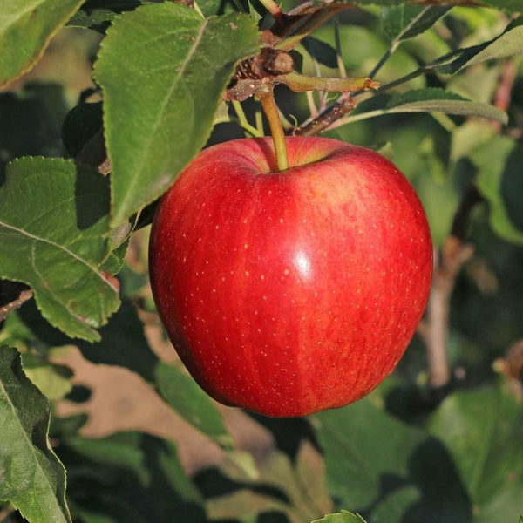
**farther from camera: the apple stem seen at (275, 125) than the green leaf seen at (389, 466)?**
No

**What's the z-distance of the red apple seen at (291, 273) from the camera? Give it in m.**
It's roughly 0.327 metres from the lens.

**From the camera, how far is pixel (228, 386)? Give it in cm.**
Roughly 34.8 centimetres from the viewpoint.

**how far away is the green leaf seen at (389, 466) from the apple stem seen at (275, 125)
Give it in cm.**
Roughly 21.9 centimetres in a straight line.

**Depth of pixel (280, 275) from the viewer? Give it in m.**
0.327 metres or so.

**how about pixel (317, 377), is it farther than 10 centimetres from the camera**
Yes

